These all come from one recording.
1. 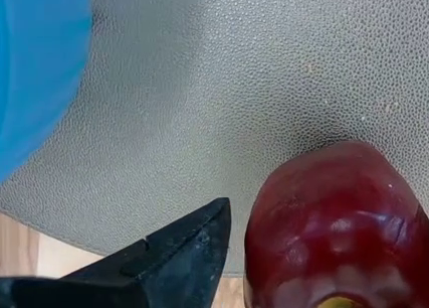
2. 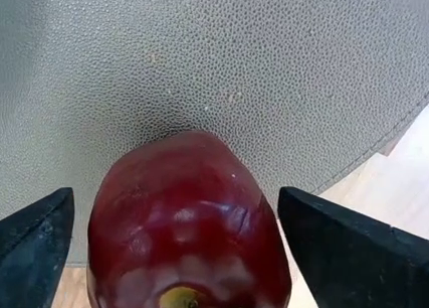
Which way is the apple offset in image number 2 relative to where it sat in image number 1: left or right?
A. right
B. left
B. left

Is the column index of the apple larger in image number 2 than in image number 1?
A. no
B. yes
A. no

